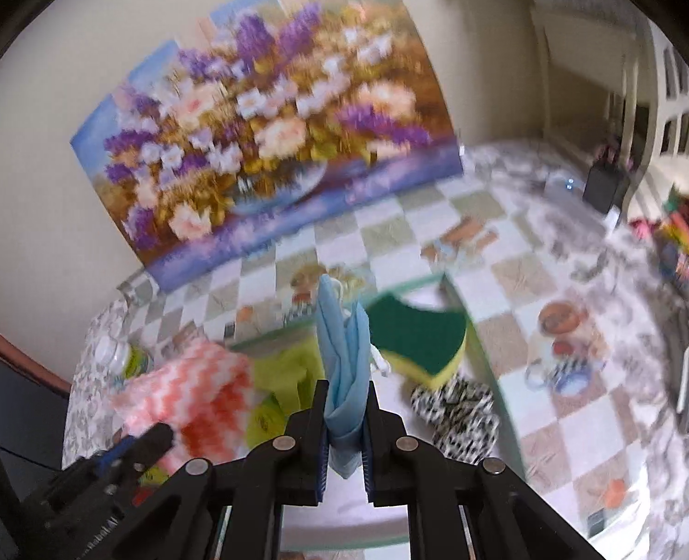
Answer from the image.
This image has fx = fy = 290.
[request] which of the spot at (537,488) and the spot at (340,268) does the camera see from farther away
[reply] spot at (340,268)
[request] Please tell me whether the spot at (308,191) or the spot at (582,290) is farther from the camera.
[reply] spot at (308,191)
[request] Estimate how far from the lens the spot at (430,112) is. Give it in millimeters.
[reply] 346
